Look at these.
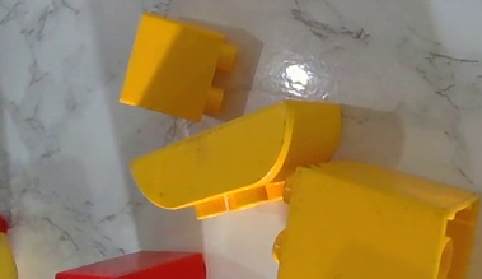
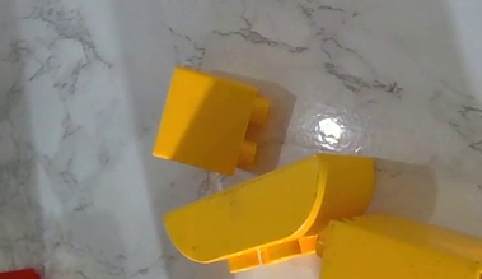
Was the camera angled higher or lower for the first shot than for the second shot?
Lower
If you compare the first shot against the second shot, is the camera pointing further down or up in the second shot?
Up
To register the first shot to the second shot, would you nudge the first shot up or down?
Down
